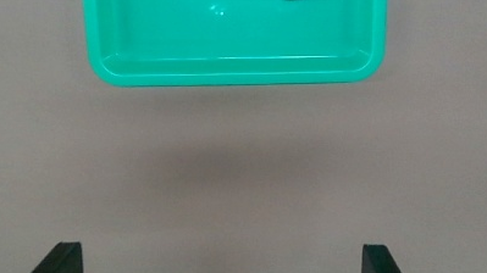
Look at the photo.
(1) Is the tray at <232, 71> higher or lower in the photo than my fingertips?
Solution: higher
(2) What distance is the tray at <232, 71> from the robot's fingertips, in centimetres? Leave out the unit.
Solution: 37.8
